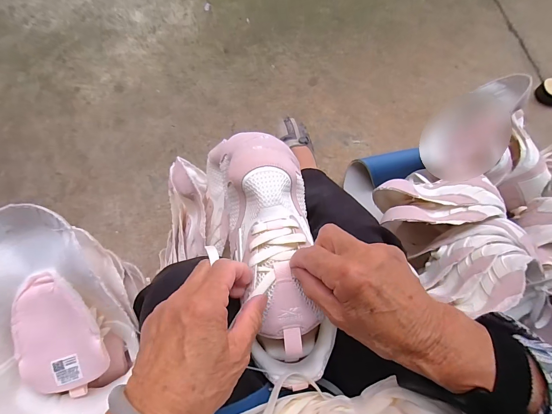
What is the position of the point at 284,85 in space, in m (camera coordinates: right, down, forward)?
(0.024, -0.364, 0.897)

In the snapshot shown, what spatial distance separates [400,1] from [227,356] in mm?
1262

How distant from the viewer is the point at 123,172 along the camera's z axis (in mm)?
798

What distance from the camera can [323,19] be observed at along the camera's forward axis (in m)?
0.995

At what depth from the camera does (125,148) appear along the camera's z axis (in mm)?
818

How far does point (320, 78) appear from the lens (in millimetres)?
905

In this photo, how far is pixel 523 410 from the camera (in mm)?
187

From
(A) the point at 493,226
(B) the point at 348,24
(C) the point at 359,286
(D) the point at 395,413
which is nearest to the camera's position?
(C) the point at 359,286

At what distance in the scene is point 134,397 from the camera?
0.596 ft

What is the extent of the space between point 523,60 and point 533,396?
117.0 cm

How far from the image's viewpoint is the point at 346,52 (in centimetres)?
94.6

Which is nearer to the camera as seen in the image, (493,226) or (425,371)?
(425,371)

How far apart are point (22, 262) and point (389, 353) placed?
346 mm

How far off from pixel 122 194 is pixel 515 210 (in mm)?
885

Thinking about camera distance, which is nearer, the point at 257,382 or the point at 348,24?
the point at 257,382

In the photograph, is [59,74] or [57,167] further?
[59,74]

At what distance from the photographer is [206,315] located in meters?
0.199

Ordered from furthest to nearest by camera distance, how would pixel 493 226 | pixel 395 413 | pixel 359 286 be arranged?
pixel 493 226
pixel 395 413
pixel 359 286

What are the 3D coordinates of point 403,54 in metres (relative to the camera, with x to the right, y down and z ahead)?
(0.407, -0.486, 0.956)

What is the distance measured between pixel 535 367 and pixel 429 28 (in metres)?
1.131

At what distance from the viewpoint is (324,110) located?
2.833ft

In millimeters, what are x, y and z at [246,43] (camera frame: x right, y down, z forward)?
(-93, -514, 940)

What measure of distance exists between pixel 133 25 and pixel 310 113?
65.0 centimetres
